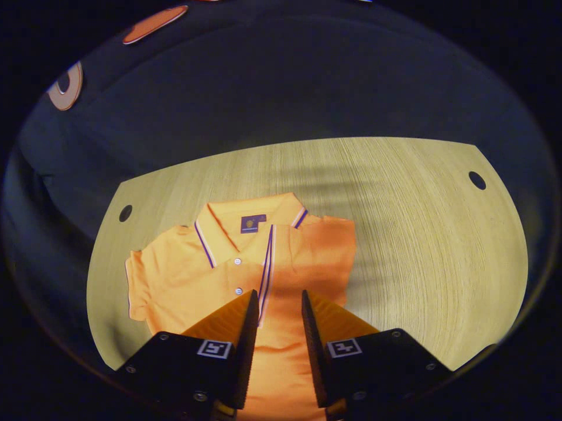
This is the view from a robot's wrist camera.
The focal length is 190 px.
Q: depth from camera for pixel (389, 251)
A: 8.1 inches.
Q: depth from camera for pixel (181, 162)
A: 16.3 inches.
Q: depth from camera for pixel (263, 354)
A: 5.8 inches.
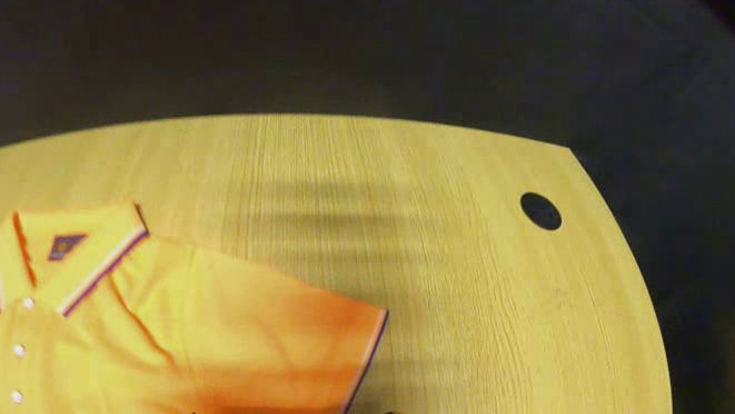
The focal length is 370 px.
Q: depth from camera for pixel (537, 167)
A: 16.4 inches.
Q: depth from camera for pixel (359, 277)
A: 10.3 inches.
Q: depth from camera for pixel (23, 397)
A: 4.7 inches.
